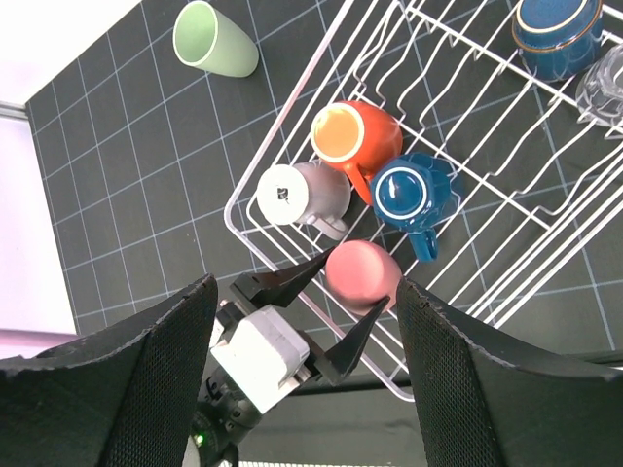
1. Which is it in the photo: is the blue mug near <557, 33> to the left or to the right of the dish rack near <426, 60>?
Right
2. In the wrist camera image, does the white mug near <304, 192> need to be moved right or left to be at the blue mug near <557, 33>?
Right
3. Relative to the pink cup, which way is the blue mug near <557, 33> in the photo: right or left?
Right
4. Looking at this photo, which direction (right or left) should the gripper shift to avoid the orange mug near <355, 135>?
Left
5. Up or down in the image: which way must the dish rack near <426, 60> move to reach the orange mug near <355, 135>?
Down
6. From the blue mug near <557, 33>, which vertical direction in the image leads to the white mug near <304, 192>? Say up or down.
Down
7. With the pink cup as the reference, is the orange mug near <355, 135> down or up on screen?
Up
